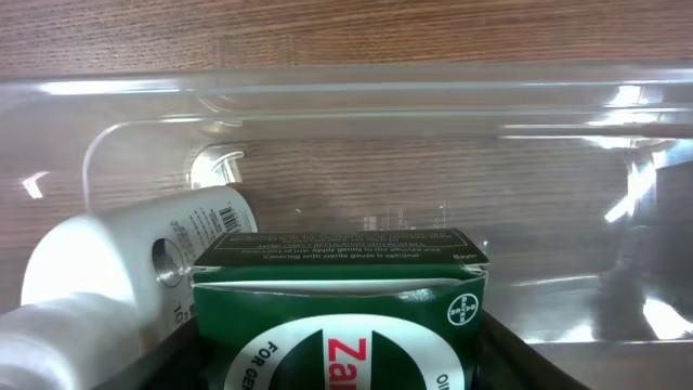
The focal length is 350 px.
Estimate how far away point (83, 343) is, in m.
0.072
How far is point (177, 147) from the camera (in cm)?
17.6
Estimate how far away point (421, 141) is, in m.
0.176
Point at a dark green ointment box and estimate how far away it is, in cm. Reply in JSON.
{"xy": [338, 312], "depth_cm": 7.0}
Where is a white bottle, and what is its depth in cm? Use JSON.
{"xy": [119, 254], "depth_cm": 8.5}
